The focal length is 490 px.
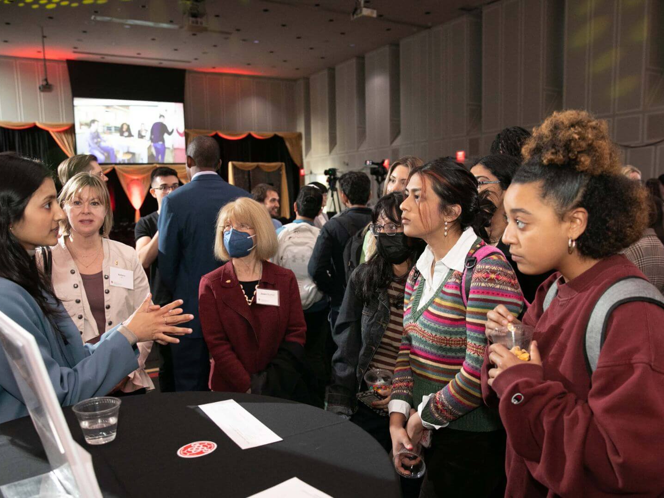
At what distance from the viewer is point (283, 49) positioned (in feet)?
40.0

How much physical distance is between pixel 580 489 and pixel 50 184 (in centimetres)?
167

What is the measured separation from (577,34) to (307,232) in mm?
7089

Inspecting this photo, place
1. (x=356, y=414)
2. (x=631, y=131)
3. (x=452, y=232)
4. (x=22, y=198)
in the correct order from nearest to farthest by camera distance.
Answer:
(x=22, y=198) < (x=452, y=232) < (x=356, y=414) < (x=631, y=131)

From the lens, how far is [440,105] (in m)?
10.6

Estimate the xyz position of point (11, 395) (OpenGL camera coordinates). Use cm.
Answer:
(-93, -42, -143)

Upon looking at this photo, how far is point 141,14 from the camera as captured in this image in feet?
30.9

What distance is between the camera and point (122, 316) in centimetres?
233

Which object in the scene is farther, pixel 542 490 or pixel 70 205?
pixel 70 205

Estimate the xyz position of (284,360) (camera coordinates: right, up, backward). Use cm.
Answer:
(-23, -54, -235)

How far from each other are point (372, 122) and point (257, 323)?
10885mm

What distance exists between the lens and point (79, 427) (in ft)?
4.36

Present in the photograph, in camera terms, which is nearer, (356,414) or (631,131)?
(356,414)

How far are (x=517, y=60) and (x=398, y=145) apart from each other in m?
3.59

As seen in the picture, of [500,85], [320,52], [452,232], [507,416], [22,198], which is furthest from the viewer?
[320,52]

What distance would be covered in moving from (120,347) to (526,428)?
45.4 inches

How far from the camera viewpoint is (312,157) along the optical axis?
15.4m

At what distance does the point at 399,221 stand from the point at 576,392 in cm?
118

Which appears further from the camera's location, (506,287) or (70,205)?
(70,205)

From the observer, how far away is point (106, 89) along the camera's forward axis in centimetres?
1295

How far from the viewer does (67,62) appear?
41.5 ft

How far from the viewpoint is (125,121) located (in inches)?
517

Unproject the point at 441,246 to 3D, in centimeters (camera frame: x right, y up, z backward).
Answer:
(40, 1, -177)
